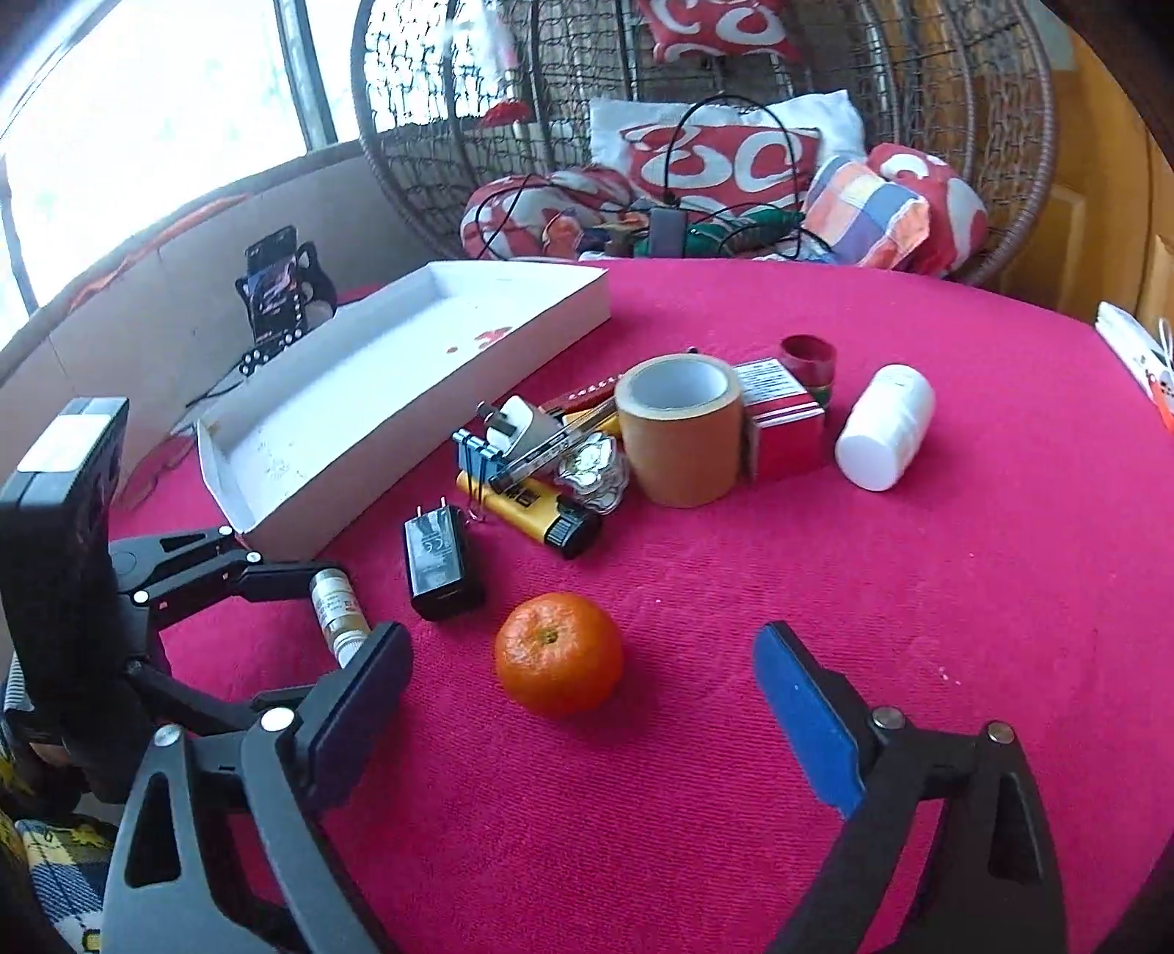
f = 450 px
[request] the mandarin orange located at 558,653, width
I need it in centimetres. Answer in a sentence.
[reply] It measures about 4.0 centimeters.
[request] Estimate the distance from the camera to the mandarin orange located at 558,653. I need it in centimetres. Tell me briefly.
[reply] Roughly 12.5 centimeters from the viewpoint.
